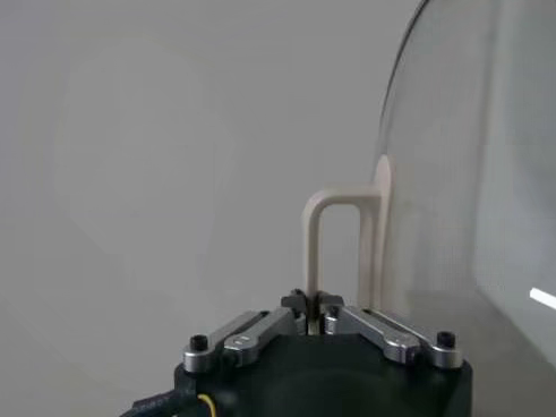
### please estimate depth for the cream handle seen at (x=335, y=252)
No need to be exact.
It's roughly 58 cm from the lens.

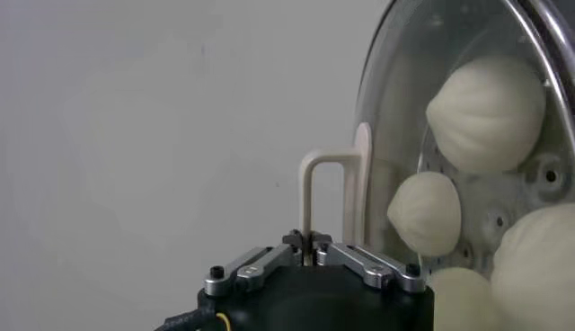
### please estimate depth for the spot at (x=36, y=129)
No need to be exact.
It's roughly 52 cm from the lens.

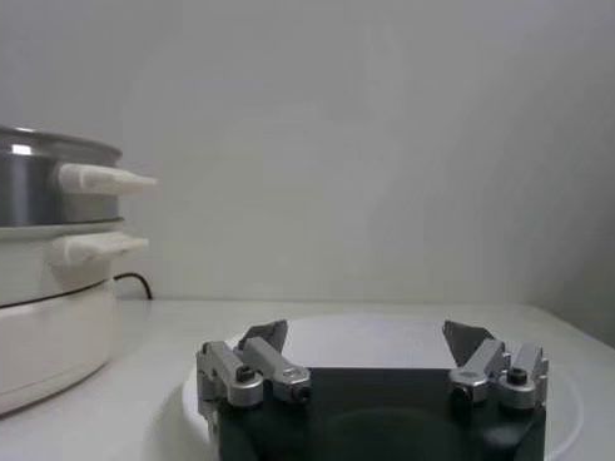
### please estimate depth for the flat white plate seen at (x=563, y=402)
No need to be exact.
It's roughly 28 cm from the lens.

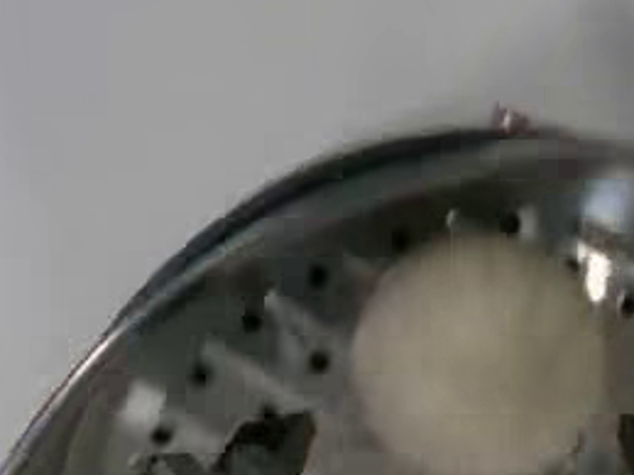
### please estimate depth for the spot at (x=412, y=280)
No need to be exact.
It's roughly 25 cm from the lens.

